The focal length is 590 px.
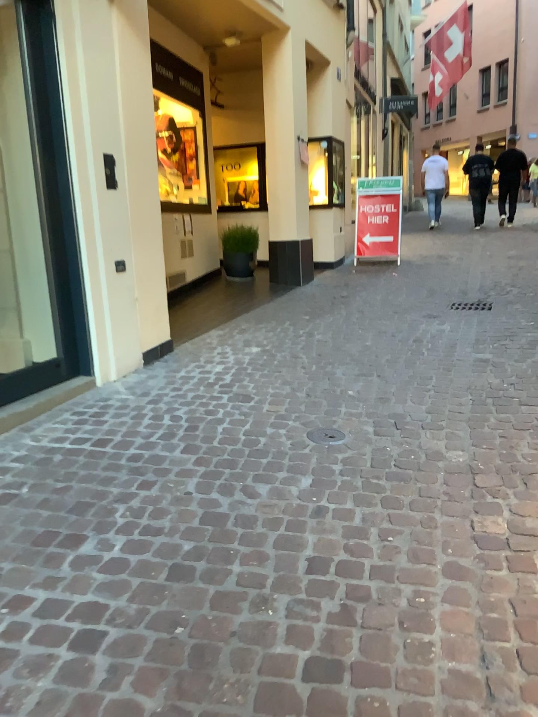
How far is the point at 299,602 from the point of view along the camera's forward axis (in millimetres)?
1751

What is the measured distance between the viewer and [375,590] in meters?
1.79

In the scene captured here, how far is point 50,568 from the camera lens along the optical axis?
1932 mm

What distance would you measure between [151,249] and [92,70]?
1.18 metres

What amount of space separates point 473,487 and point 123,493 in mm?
1411

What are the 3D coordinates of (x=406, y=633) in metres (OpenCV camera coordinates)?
(0.38, 0.77, 1.63)

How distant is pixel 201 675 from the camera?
150 centimetres

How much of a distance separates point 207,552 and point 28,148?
2.72 metres

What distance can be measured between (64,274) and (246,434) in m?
1.56

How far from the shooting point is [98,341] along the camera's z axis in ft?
12.1

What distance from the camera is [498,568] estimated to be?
1872 mm

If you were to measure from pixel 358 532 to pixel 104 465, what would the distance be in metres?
1.21

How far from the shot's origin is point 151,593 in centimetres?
180

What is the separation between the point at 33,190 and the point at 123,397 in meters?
1.37

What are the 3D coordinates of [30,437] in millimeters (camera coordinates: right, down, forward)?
(-1186, 432, 2969)

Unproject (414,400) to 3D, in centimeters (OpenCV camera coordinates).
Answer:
(82, 28, 333)

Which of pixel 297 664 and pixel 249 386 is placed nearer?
pixel 297 664

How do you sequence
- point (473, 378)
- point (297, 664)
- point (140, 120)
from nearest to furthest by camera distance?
point (297, 664), point (473, 378), point (140, 120)

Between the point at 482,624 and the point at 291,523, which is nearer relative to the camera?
the point at 482,624

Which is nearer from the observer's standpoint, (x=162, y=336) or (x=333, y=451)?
(x=333, y=451)

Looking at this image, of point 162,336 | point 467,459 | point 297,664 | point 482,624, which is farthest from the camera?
point 162,336

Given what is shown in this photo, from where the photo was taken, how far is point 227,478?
252cm

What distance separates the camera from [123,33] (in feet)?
12.3
